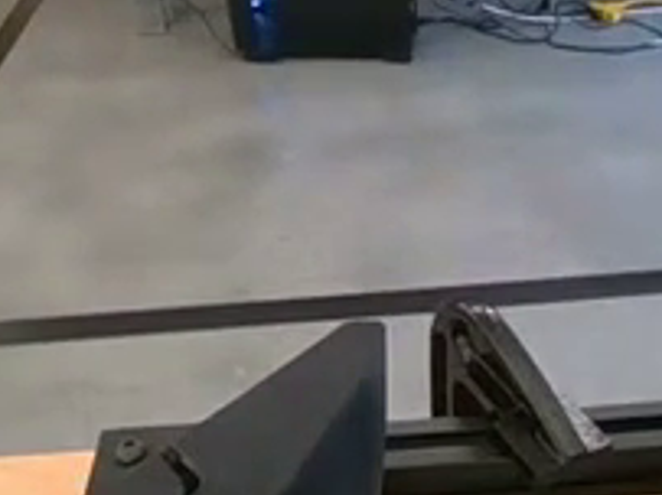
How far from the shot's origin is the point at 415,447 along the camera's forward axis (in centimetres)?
29.5

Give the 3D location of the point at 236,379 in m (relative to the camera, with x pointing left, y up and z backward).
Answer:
(0.140, -0.202, -1.673)

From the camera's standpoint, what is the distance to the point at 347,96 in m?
2.506

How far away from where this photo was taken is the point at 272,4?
2.643 metres

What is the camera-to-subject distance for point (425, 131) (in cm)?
233.7

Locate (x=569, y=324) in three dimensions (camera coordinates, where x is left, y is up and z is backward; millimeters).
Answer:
(-396, -127, -1722)

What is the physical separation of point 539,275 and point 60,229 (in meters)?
0.913

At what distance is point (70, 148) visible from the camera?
2.358m

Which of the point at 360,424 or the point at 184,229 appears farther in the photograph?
the point at 184,229

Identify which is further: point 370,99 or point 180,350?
point 370,99

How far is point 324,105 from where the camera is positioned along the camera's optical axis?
2461 millimetres

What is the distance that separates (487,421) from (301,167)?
6.370 ft

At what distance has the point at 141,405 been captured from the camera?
64.52 inches

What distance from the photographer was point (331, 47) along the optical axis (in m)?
2.691

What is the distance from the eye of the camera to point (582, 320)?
1.728 meters

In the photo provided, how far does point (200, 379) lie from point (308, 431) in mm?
1623

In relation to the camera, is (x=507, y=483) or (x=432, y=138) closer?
(x=507, y=483)

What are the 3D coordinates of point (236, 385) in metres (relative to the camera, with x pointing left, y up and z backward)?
(0.138, -0.210, -1.658)

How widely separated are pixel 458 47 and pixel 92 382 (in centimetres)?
144.0

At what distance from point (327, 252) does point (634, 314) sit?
0.568 metres

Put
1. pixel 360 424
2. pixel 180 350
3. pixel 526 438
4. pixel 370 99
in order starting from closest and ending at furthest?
1. pixel 360 424
2. pixel 526 438
3. pixel 180 350
4. pixel 370 99

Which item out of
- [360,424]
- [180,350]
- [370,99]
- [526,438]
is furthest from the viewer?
[370,99]

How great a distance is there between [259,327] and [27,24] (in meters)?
1.592
